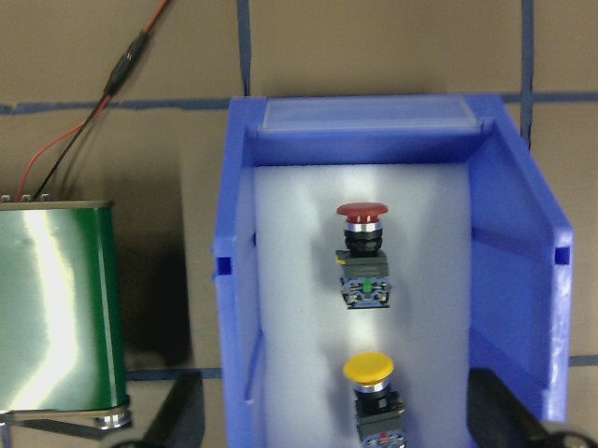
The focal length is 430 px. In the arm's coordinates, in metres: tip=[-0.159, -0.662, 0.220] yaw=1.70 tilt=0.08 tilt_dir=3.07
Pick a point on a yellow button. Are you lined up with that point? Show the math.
Yellow button: pixel (366, 369)
Where the gripper would land: (312, 287)
Gap right in the picture ≈ 0.040 m
Gap up in the picture ≈ -0.061 m
Picture right, in the arm's axes = (cos(yaw), sin(yaw)) = (cos(1.70), sin(1.70)) = (-0.129, 0.992)
Picture up, in the arm's axes = (-sin(yaw), cos(yaw)) = (-0.992, -0.129)
Move = gap right · picture right + gap up · picture up = 0.040 · (-0.129, 0.992) + (-0.061) · (-0.992, -0.129) = (0.055, 0.048) m
New position = tip + move = (-0.159, -0.662) + (0.055, 0.048) = (-0.104, -0.614) m
Length of the move = √(0.055² + 0.048²) = 0.073 m
Lined up (within 0.02 m)? 0.073 ≥ 0.02, so no
